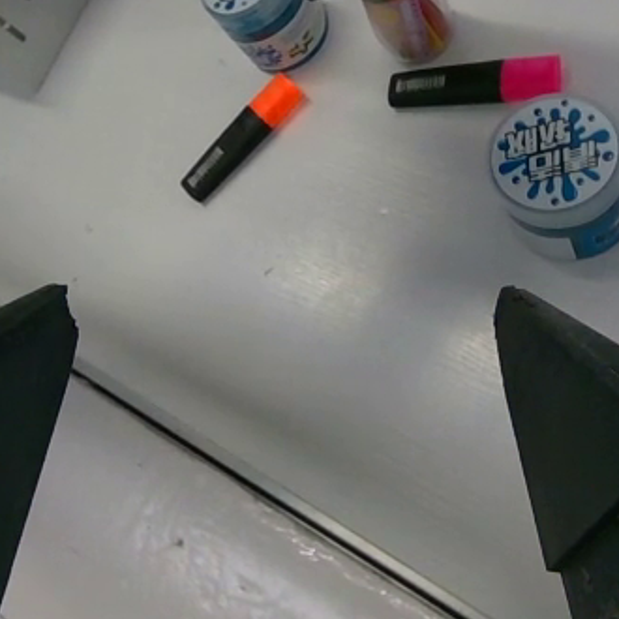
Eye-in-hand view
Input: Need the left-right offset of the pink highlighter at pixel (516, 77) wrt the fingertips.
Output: 124 millimeters to the right
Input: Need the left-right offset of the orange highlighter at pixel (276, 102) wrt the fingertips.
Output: 20 millimeters to the left
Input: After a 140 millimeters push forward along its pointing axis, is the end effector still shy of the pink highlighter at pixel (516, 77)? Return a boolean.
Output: true
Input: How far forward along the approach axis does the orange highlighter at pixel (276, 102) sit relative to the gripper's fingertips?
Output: about 297 millimeters
